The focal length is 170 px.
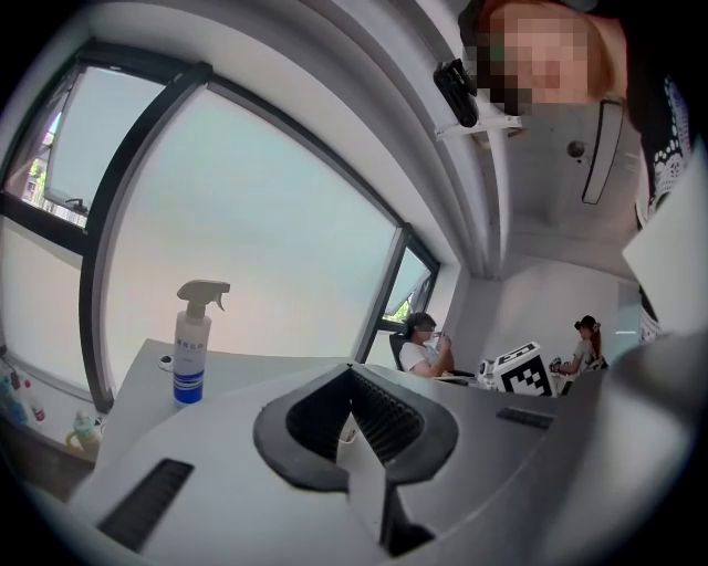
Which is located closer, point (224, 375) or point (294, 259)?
point (224, 375)

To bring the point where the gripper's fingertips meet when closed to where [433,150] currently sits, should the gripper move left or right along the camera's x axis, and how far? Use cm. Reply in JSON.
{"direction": "right", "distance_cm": 47.0}

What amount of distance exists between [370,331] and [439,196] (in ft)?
3.94

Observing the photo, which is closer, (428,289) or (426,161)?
(426,161)

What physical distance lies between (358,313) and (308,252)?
2.058ft

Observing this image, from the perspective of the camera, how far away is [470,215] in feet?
3.75

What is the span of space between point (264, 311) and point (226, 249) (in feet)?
1.18

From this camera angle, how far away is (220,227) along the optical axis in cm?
60.4

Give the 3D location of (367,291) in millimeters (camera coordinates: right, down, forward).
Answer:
(131, 64, 1293)

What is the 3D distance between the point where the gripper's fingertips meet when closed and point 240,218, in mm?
822

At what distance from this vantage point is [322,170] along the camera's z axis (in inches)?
33.63

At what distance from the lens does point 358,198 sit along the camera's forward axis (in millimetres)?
1067

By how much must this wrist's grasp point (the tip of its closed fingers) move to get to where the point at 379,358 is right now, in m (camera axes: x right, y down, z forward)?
(0.279, 0.698, 1.448)

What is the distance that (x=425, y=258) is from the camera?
167.5 cm

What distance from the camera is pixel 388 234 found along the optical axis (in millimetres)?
1334

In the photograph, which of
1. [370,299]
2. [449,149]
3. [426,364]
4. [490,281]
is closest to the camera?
[449,149]

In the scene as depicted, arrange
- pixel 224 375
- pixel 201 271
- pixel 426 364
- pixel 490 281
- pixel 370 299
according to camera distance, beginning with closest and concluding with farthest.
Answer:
1. pixel 224 375
2. pixel 201 271
3. pixel 426 364
4. pixel 370 299
5. pixel 490 281

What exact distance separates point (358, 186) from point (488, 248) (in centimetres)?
147.9

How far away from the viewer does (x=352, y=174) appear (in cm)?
90.6

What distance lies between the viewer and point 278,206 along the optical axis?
2.463 feet

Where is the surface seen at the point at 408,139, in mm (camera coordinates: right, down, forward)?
(332, -827, 758)

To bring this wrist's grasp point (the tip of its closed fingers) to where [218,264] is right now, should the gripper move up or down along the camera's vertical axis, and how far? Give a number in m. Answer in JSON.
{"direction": "up", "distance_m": 0.135}

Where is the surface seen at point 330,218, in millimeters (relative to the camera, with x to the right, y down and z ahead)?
(-124, -389, 958)

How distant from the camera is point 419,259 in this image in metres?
1.67

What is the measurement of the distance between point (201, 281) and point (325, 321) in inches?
35.56

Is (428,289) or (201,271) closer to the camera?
(201,271)

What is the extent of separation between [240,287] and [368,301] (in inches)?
36.09
